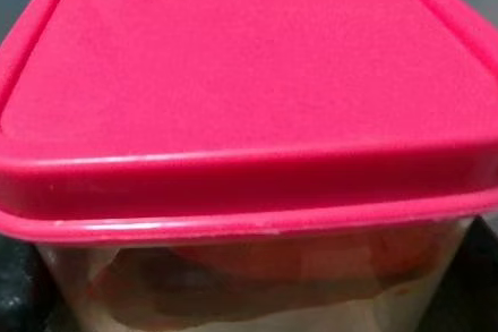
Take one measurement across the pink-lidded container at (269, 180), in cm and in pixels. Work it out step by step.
Actual size ≈ 7.5 cm
Opposite edges: (30, 4), (428, 298)
Apparent size = √((428 − 30)² + (298 − 4)²) = 495 px
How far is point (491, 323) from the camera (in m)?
0.06
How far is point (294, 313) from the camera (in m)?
0.06
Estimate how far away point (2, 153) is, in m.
0.05
